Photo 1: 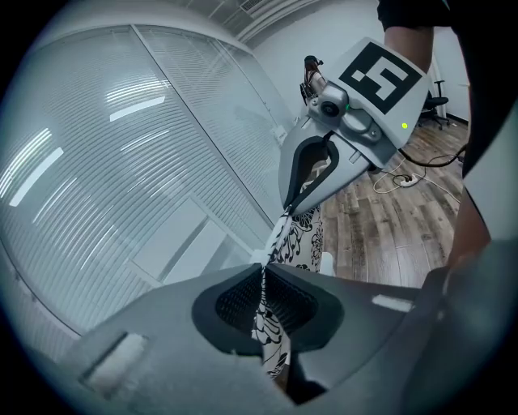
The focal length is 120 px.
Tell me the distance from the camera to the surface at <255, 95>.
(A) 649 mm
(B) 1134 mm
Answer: B
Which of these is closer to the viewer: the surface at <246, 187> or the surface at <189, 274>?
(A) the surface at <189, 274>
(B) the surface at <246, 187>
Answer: A
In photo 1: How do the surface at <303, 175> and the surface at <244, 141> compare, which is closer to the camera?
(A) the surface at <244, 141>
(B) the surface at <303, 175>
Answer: B
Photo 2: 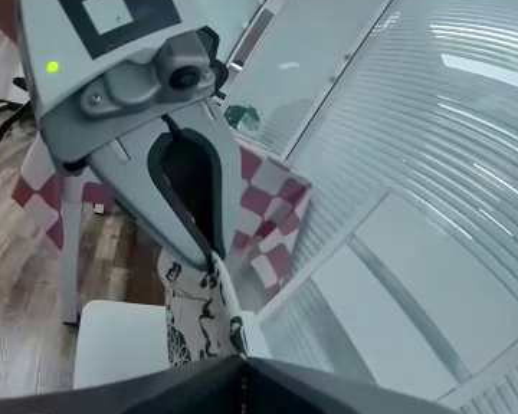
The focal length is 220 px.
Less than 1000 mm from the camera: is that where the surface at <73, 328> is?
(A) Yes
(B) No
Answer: A
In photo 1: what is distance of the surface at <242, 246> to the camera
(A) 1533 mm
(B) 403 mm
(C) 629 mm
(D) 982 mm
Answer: C
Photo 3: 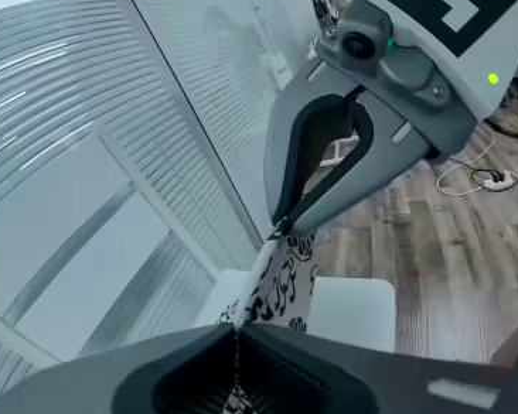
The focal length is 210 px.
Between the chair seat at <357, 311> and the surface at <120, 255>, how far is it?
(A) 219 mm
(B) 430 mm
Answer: B
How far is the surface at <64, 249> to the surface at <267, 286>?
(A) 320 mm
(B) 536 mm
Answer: A
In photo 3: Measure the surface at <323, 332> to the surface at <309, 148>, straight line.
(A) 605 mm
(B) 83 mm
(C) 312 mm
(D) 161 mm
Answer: C
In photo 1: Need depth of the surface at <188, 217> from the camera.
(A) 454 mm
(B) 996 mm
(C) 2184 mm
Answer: A
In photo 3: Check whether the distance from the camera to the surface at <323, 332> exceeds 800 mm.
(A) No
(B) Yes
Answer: A
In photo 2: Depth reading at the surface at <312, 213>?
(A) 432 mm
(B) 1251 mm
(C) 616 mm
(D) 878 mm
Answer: C
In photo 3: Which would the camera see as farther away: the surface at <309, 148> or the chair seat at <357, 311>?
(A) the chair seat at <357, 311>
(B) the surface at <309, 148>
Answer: A
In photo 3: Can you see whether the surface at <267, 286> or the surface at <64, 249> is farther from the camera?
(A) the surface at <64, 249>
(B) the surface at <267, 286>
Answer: A
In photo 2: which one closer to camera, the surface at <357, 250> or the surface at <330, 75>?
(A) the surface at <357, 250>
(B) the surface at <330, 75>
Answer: A
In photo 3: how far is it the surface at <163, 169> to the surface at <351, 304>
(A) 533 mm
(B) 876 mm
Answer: A
